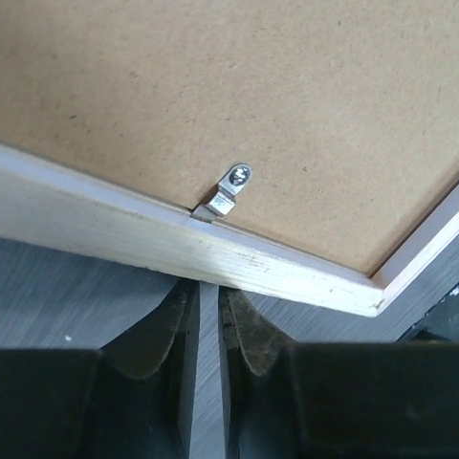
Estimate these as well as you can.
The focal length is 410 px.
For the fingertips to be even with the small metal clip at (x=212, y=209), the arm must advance seven millimetres.
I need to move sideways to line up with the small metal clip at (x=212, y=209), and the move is two millimetres right.
